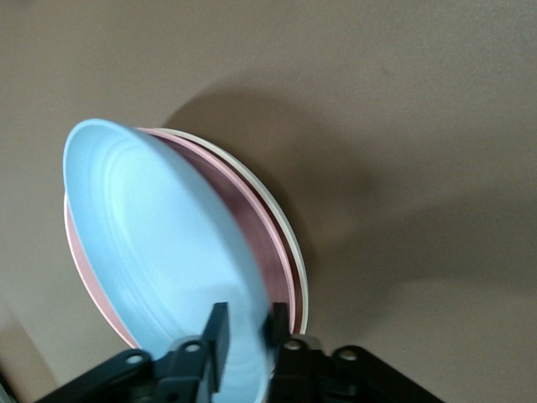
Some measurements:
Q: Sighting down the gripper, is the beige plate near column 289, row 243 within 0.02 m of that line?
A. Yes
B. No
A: B
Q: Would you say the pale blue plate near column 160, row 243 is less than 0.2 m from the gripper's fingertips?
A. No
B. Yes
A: B
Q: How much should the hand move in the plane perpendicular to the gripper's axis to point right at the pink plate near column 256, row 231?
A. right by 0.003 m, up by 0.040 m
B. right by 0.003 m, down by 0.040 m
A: A
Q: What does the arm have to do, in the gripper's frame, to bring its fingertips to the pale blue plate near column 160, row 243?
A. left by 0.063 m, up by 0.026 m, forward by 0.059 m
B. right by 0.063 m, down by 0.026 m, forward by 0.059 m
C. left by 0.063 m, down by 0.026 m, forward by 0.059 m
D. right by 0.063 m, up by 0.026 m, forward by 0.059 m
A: A
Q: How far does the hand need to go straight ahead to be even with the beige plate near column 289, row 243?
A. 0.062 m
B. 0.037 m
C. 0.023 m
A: C
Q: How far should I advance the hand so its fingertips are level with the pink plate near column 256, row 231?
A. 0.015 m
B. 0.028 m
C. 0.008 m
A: B
